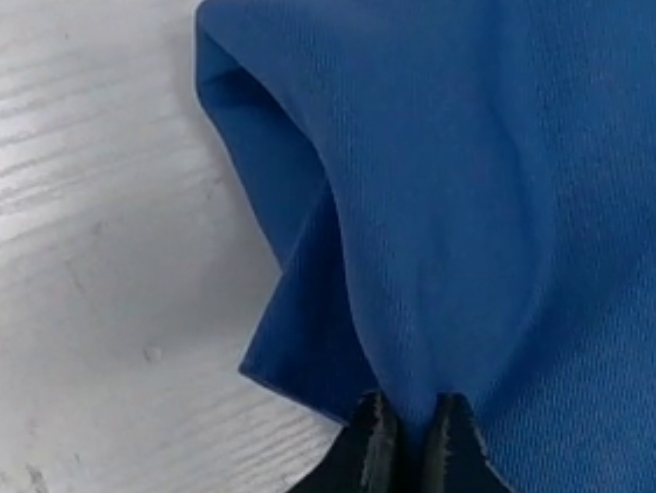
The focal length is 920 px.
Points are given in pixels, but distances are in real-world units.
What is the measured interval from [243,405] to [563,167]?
97mm

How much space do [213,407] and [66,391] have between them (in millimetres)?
32

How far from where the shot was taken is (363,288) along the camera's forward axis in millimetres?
145

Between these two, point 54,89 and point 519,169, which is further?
point 54,89

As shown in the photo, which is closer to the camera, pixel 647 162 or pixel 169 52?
pixel 647 162

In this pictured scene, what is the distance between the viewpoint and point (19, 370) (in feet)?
0.673

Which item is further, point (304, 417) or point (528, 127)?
point (304, 417)

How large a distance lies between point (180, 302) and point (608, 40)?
0.107m

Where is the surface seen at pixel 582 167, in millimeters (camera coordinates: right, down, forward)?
(45, -14, 161)

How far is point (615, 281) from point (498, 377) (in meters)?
0.029

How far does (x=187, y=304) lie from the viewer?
0.691 feet

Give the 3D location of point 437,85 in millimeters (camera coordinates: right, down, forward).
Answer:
(19, -27, 156)

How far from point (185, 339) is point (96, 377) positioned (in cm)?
2.0

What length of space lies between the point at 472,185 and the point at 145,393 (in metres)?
0.096

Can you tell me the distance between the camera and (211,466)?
0.216m

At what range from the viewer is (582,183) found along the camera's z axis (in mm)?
160

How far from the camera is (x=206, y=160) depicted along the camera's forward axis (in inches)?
8.17

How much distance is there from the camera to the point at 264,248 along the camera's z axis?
0.212 meters

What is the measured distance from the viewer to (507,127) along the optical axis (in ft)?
0.522

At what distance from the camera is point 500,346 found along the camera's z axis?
153 millimetres

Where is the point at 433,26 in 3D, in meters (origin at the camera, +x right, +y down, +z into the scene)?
(0.018, -0.037, 0.159)
